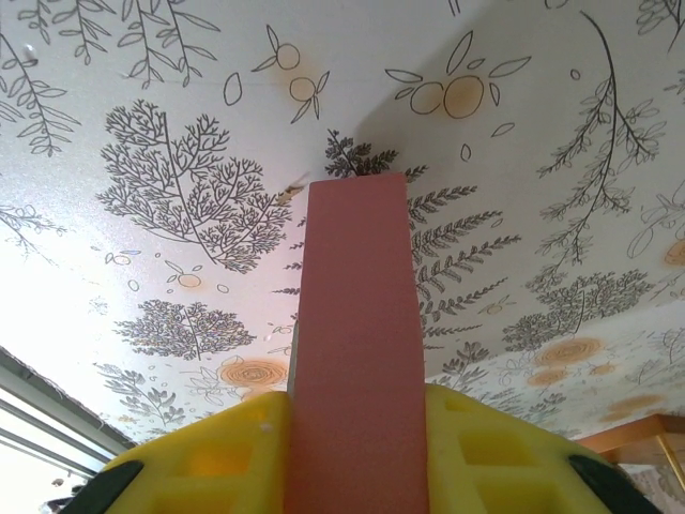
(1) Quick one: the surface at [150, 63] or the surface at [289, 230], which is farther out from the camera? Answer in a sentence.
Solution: I'd go with the surface at [289, 230].
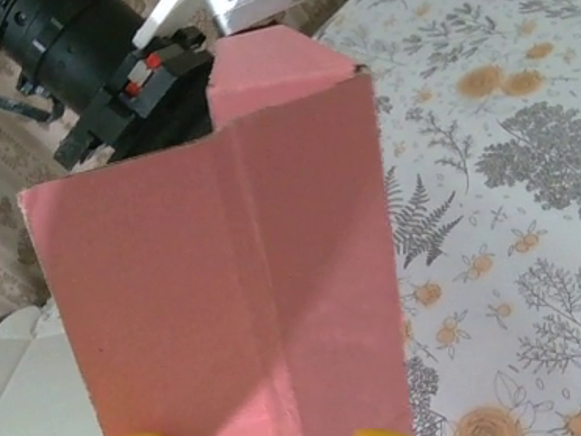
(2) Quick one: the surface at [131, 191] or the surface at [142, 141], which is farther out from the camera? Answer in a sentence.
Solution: I'd go with the surface at [142, 141].
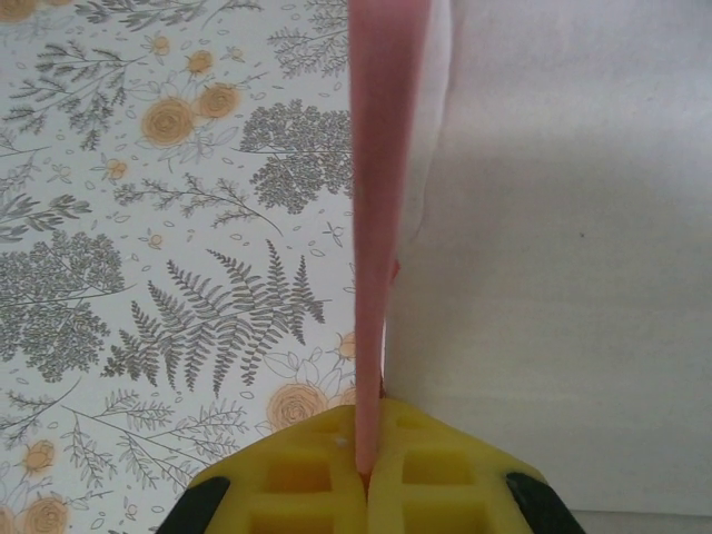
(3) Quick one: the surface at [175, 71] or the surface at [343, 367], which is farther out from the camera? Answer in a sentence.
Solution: I'd go with the surface at [175, 71].
